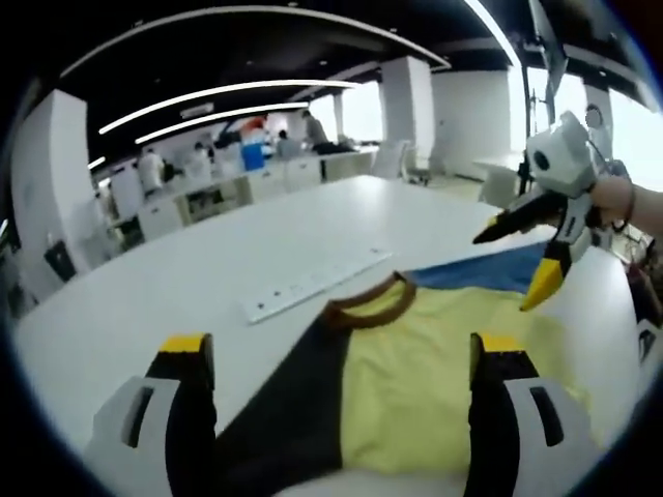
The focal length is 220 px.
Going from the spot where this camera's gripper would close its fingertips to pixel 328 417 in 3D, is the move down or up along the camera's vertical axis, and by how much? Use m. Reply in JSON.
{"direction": "down", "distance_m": 0.107}

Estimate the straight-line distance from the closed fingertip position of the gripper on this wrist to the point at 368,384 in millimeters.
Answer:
112

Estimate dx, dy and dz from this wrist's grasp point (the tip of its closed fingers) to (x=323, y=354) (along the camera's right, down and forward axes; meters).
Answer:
(-0.015, 0.073, 0.098)

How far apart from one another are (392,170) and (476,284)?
92.57 inches

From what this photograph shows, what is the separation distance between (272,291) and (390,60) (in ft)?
16.200

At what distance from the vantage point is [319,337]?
0.798ft

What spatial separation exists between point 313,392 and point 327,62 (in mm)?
5325

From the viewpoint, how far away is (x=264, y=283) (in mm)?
357

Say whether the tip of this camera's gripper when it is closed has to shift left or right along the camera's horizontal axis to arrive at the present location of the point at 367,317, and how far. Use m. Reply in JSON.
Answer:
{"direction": "right", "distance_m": 0.037}

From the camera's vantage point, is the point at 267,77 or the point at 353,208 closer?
the point at 353,208

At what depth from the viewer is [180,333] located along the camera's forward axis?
0.248m

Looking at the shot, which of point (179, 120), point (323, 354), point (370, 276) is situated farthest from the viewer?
point (179, 120)

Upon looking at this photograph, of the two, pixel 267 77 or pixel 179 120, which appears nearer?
pixel 267 77

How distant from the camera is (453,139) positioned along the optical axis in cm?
394.5

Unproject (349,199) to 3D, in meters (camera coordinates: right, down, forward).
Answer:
(0.033, -0.148, 0.733)

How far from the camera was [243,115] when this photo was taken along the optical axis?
5304 millimetres

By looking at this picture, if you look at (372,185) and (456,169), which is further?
(456,169)

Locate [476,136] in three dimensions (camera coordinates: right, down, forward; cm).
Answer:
(280.5, -220.7, 350.7)

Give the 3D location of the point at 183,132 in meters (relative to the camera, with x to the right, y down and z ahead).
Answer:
(-4.382, -3.130, 4.447)

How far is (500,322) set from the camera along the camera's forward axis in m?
0.217

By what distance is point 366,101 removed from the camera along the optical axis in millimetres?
4765

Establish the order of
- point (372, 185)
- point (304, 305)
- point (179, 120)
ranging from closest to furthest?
point (304, 305)
point (372, 185)
point (179, 120)

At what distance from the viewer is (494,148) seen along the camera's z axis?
3.291m

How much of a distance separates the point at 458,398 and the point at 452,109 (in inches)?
203.91

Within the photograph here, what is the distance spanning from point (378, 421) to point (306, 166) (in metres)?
2.332

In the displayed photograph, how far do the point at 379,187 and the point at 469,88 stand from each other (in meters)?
4.536

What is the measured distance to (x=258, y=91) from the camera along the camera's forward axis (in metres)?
4.620
